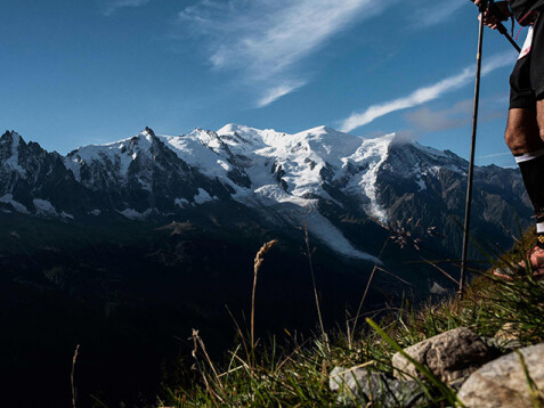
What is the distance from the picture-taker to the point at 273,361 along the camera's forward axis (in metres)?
3.64

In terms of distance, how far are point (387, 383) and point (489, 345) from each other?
64cm

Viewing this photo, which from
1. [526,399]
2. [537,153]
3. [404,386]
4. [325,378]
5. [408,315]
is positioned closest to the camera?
[526,399]

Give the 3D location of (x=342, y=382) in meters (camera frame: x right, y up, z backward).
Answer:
(0.39, -0.99, -2.41)

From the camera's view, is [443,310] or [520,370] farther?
[443,310]

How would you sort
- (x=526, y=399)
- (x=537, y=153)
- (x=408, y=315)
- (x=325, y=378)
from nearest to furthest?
(x=526, y=399) < (x=325, y=378) < (x=408, y=315) < (x=537, y=153)

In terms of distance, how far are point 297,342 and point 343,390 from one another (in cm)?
180

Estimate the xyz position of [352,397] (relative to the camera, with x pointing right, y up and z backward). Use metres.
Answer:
(0.44, -1.04, -2.34)

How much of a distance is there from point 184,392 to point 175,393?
27 centimetres

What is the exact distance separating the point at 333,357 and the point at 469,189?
309cm

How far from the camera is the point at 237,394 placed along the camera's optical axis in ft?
11.1

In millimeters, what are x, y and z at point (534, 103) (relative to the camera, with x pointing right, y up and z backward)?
(2670, 1023, -4440)

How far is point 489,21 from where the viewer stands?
5.16 meters

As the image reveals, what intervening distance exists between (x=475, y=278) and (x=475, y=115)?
242 cm

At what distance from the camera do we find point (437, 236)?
3.30 m

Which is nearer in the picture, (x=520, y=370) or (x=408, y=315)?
(x=520, y=370)

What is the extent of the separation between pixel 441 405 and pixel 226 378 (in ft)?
7.66

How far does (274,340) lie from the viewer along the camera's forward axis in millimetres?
3847

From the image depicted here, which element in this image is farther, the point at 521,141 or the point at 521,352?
the point at 521,141

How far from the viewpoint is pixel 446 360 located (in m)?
2.33

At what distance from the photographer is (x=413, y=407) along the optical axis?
7.21 feet

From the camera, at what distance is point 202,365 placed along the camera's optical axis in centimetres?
366

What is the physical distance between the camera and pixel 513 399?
1.73 m
